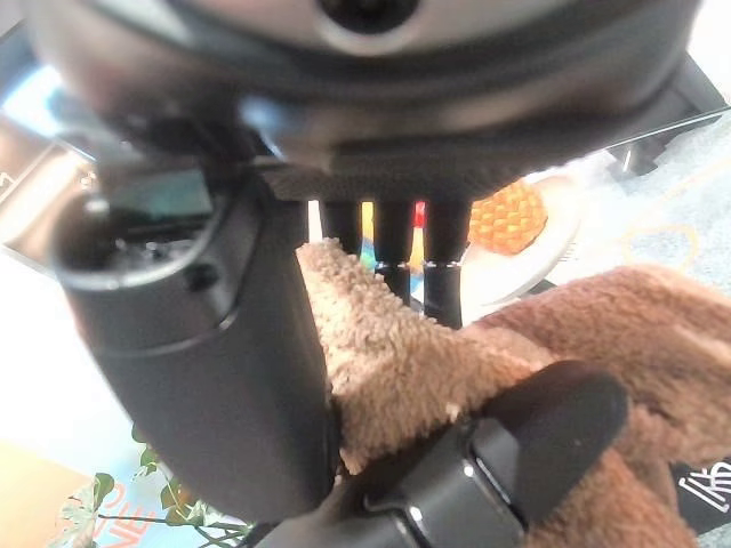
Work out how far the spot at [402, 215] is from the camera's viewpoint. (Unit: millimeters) ~129 mm
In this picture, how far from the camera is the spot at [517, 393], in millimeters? ~74 mm
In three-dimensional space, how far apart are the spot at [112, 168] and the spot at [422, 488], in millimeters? ~78 mm
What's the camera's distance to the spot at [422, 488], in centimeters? ~7.0 cm
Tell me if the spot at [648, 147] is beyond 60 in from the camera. No
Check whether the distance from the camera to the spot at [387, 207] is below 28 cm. Yes
